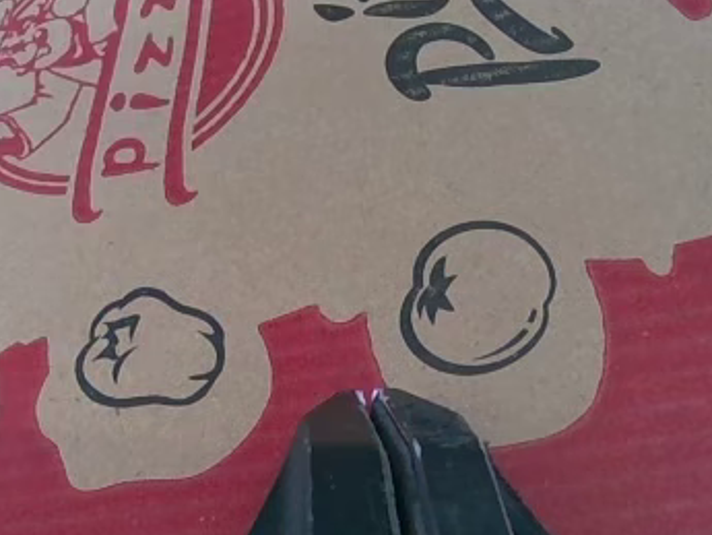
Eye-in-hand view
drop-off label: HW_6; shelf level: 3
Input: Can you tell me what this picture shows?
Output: It shows a close-up of a brown cardboard pizza box printed with red areas, lettering and black outline drawings of vegetables, with a dark gripper at the bottom edge.
Input: Is the gap between the camera and the surface at (104, 21) smaller than 10 inches?
Output: yes
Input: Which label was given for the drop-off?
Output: The drop-off label is HW_6.
Input: Depth-wise, which is further back, the surface at (601, 259) or the pizza box at pixel (463, 91)?
Output: the pizza box at pixel (463, 91)
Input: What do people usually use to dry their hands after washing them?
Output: A towel
Input: Give me the range from the camera to the surface at (238, 182). Use inches.
Output: 5.3 inches
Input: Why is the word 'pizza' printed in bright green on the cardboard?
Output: It isn't green; the word is printed in red.
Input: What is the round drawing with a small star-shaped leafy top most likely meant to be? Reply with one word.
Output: Tomato
